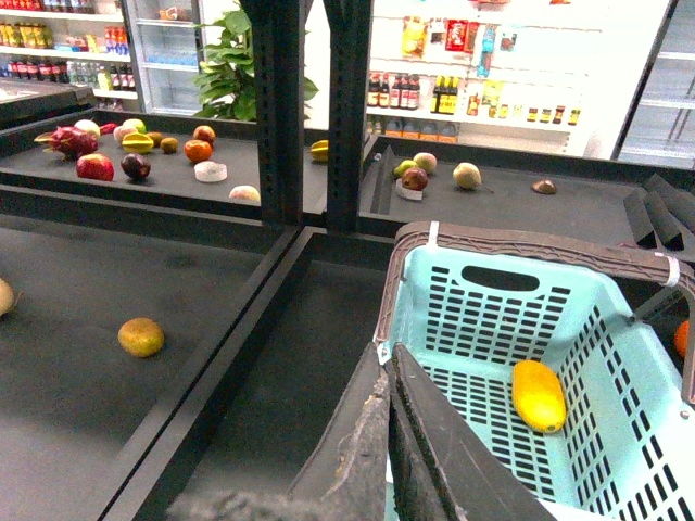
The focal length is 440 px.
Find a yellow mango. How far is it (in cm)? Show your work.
Location: (536, 390)
Endpoints: (539, 361), (539, 430)
Size in pixels = 430 - 361 = 69 px
Real size: about 9.8 cm
Depth = focal length * real size / size in pixels = 440 * 9.8 / 69 = 62.5 cm
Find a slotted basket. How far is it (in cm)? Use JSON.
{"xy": [476, 306], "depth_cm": 63.9}
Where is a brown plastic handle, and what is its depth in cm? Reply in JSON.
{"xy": [628, 263], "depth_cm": 39.1}
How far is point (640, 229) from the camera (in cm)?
115.1
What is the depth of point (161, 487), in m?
0.454
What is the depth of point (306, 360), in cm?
68.3
